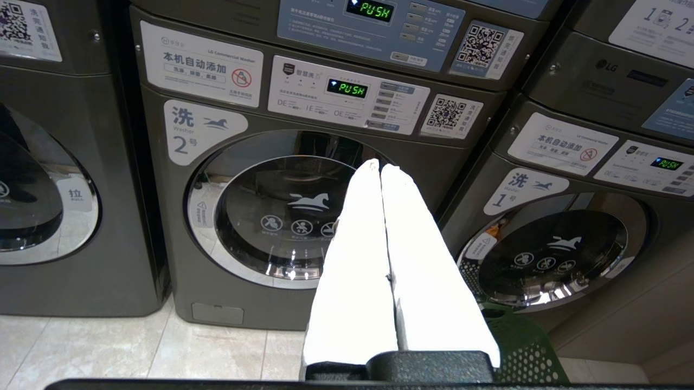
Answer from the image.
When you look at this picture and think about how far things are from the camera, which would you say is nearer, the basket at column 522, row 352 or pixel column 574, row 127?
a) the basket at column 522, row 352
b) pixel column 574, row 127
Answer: b
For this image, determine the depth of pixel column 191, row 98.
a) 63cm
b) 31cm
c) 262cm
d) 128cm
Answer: a
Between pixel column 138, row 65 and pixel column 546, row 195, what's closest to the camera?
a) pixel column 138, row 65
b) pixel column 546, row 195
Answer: a
